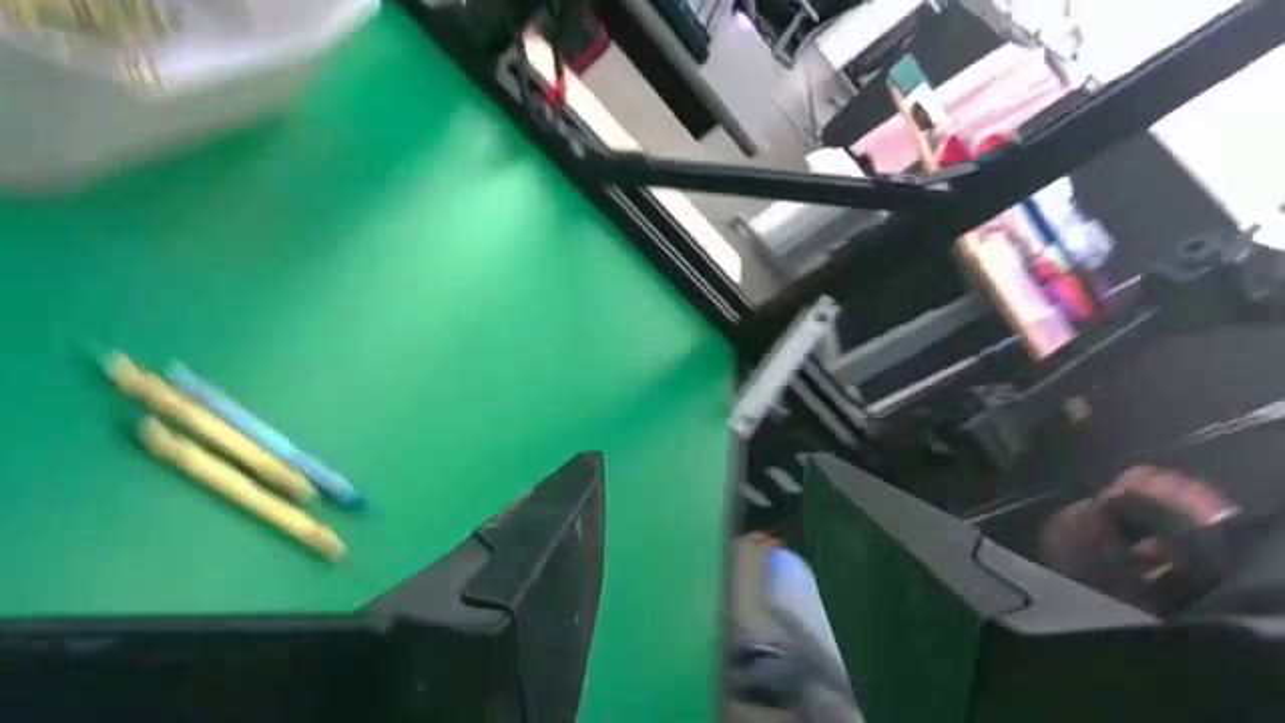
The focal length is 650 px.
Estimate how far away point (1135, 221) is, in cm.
254.6
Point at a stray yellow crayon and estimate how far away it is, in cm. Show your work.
Pixel: (167, 442)
Edges: (138, 427), (346, 553)
Apparent span = √((346 − 138)² + (553 − 427)²) = 243 px
Actual span ≈ 8.6 cm
Distance from the camera = focal length × actual span ÷ apparent span = 650 × 8.6 ÷ 243 = 23.0 cm
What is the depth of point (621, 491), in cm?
40.9
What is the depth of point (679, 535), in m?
0.43
